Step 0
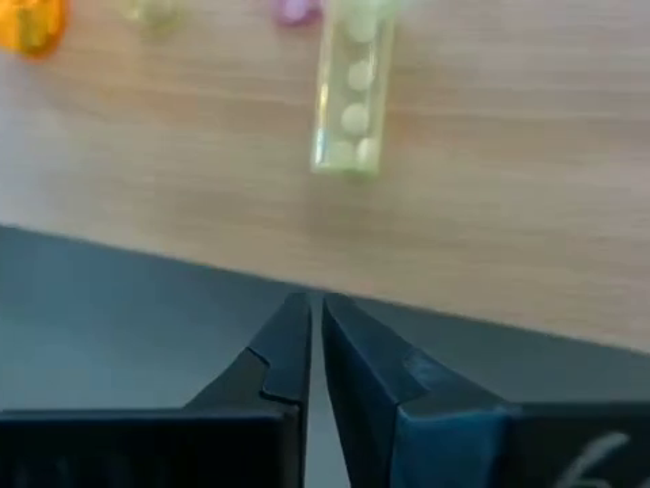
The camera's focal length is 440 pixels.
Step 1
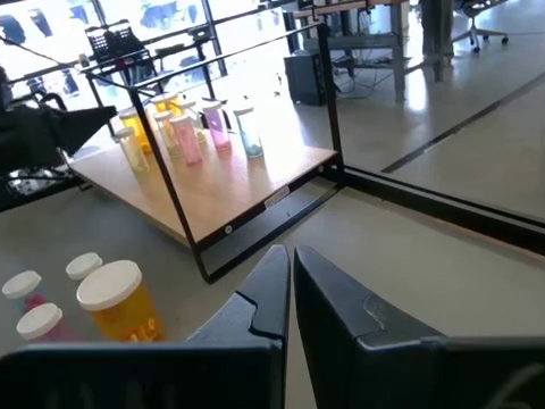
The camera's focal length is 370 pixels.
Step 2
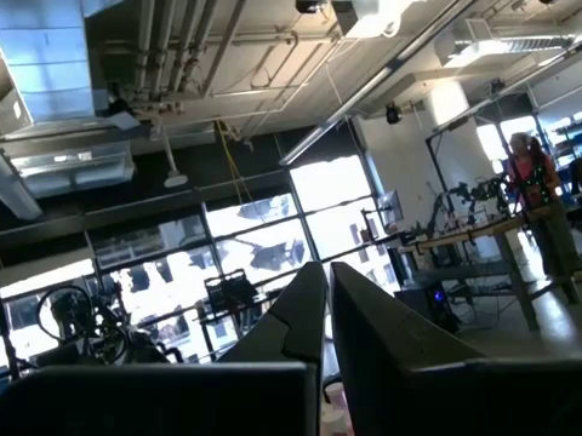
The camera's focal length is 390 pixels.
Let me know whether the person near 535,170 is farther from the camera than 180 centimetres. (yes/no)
yes

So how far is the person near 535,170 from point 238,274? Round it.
303 centimetres

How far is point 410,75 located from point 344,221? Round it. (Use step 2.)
182 centimetres

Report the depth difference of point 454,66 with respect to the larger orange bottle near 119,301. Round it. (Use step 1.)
330 centimetres

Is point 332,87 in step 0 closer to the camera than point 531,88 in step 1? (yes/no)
yes

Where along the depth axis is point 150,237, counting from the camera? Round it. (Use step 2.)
421 centimetres

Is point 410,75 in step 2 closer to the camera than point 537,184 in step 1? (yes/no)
no

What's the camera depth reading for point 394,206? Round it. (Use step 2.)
452 centimetres

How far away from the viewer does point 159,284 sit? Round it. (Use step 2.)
410 centimetres

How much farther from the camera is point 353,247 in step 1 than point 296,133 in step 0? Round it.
18 centimetres

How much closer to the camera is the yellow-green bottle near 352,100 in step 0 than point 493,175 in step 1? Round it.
169 centimetres

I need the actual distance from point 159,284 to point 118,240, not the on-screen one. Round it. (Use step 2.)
63 centimetres

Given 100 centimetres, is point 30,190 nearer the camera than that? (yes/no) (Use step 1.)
yes

